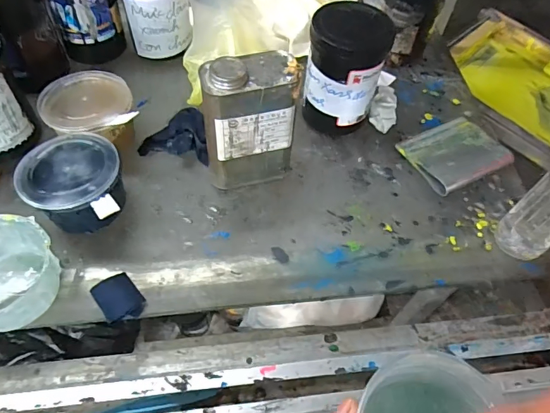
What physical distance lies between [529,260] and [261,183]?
14.08 inches

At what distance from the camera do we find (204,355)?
0.45 m

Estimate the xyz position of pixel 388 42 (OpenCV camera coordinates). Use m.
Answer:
(0.146, -0.212, 0.547)

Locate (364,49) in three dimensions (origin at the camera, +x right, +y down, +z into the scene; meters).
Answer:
(0.112, -0.196, 0.531)

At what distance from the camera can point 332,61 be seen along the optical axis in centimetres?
54.1

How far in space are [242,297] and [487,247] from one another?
1.046 ft

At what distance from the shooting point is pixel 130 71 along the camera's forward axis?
2.225 ft

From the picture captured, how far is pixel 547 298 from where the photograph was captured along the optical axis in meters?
0.56

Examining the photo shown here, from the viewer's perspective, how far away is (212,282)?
19.91 inches

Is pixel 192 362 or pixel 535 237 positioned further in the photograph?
pixel 535 237

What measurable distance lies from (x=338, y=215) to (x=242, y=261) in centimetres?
14.0

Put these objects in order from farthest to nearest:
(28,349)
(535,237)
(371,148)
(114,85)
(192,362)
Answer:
(28,349) > (371,148) > (114,85) > (535,237) > (192,362)

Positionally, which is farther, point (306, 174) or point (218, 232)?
point (306, 174)

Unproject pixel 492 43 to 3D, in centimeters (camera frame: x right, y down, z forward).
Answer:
(52.4, -39.3, 102.2)

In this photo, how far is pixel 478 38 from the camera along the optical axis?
0.97 metres

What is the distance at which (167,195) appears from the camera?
1.837 ft

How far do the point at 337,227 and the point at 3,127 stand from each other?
43.7cm

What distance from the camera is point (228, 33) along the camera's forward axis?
0.63 metres

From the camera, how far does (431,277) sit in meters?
0.53

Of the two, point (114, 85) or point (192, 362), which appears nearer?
point (192, 362)

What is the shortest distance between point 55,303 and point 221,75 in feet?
1.02

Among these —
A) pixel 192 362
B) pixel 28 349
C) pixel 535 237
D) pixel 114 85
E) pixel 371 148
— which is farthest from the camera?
pixel 28 349

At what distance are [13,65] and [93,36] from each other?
12.1cm
